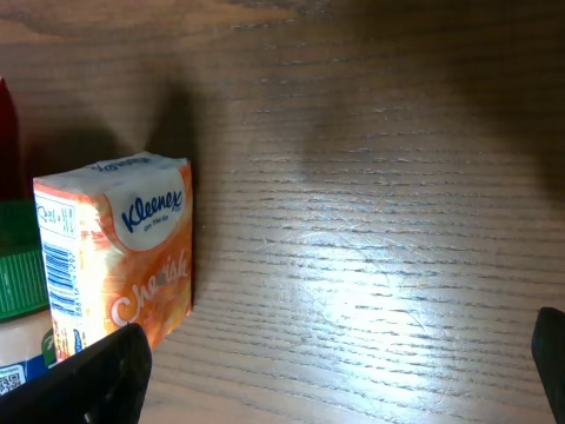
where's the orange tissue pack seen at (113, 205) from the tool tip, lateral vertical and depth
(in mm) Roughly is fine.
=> left 67 millimeters; up 24 millimeters; forward 35 millimeters
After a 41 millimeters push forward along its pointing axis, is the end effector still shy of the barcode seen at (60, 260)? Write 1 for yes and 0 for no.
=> 0
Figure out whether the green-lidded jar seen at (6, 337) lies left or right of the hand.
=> left
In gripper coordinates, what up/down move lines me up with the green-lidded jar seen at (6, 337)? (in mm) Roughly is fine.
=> down 24 millimeters
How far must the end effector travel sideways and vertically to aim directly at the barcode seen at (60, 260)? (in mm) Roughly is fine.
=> left 85 millimeters; up 7 millimeters
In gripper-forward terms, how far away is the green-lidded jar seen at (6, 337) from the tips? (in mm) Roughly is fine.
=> 29 millimeters
